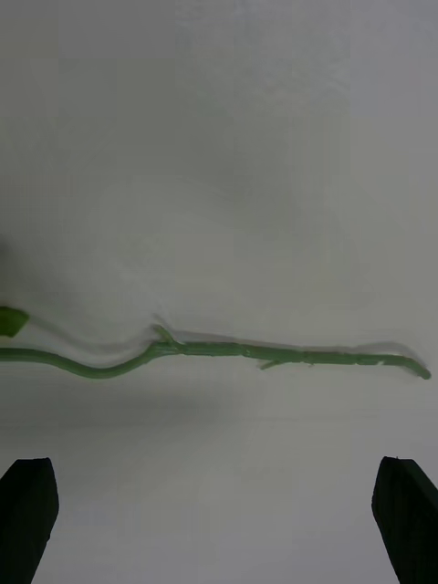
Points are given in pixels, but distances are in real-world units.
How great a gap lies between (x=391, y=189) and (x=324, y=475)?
193 mm

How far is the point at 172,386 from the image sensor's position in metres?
0.17

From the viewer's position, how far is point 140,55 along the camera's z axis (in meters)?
0.10

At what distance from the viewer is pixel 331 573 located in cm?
32.8

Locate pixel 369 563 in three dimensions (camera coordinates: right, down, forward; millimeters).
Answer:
(147, 263, 343)

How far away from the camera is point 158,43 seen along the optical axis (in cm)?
10.4

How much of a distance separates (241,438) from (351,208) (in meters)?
0.14

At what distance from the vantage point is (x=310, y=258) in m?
0.15

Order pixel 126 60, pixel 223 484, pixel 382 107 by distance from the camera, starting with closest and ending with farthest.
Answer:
pixel 126 60 → pixel 382 107 → pixel 223 484

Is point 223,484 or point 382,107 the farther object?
point 223,484

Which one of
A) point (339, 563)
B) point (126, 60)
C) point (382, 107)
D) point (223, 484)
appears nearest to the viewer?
point (126, 60)

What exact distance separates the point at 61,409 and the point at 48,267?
68mm

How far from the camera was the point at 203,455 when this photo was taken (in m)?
0.20

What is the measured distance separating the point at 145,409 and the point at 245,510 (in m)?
0.12

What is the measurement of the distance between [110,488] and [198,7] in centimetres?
21.4

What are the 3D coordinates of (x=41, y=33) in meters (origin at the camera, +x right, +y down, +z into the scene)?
(-0.048, -0.070, 0.096)

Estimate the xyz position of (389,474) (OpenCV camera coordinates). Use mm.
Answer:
(46, 49, 95)

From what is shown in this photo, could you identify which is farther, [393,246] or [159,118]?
[393,246]

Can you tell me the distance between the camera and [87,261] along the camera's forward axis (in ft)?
0.42

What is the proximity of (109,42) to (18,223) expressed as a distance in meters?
0.06

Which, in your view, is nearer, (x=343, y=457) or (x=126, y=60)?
(x=126, y=60)

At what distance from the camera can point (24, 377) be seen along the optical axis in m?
0.14

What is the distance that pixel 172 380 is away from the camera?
0.17 meters
